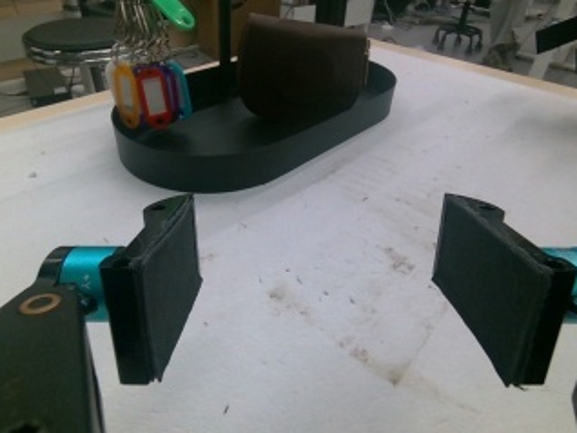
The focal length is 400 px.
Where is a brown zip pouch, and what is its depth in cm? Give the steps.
Location: (303, 58)
Opposite edges: (238, 63), (366, 82)
Size in pixels = sqrt((366 - 238)^2 + (82 - 63)^2) = 129 px
Real size ≈ 11.1 cm
Depth = focal length * real size / size in pixels = 400 * 11.1 / 129 = 34.4 cm
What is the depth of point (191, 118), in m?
0.37
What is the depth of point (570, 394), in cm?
17.0
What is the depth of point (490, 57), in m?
2.74
